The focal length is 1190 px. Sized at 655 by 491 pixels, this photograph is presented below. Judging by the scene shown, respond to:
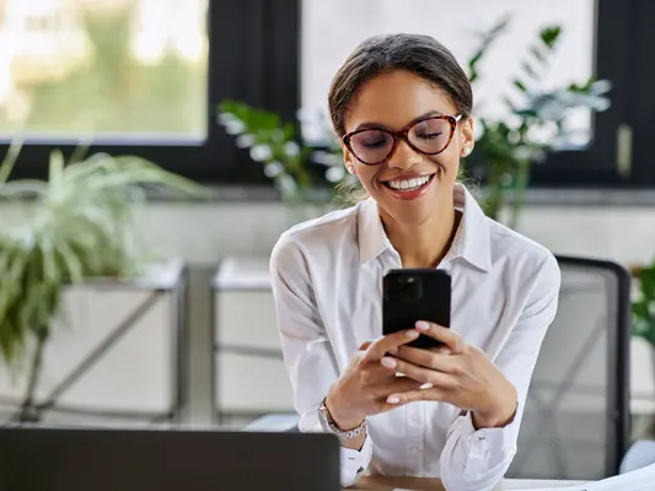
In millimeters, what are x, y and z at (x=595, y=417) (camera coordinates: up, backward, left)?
(-262, -1816, -407)

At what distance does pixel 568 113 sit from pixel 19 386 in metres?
1.46

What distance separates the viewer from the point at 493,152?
283 centimetres

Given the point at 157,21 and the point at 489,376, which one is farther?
the point at 157,21

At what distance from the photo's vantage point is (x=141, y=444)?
1081 mm

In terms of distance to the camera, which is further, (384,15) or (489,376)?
(384,15)

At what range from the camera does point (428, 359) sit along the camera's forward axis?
1.31m

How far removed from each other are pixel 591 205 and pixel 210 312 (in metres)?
1.07

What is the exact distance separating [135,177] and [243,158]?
1.24 ft

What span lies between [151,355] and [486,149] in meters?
0.94

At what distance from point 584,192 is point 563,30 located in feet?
1.48

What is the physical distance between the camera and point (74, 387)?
2920 millimetres

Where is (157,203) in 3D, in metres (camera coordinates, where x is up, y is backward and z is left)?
(0.12, -3.25, 0.46)

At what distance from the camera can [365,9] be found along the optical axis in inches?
127

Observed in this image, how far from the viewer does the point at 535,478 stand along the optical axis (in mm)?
1622

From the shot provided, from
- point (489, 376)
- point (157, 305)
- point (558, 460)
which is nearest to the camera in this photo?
point (489, 376)

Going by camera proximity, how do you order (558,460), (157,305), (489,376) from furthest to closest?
1. (157,305)
2. (558,460)
3. (489,376)

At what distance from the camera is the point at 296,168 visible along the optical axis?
300 centimetres

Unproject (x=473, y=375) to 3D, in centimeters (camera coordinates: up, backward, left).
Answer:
(-15, -134, -16)

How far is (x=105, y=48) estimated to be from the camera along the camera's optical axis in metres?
3.25

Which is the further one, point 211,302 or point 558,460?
point 211,302

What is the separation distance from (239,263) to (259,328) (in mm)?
311

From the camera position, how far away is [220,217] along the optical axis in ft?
10.7
